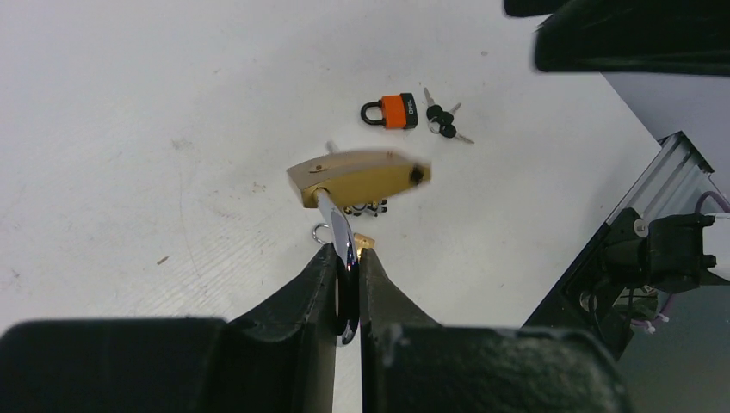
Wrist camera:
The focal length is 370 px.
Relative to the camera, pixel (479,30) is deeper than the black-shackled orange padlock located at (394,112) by 9.9cm.
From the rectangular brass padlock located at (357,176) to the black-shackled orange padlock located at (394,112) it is 32.7cm.
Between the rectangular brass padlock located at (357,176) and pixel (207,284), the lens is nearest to the rectangular brass padlock located at (357,176).
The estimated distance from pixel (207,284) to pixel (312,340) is 36.7cm.
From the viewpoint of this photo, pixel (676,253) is 42.7cm away.
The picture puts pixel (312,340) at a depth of 6.5cm.
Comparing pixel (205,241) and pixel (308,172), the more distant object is pixel (205,241).
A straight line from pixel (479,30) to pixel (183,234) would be 51.7cm long.
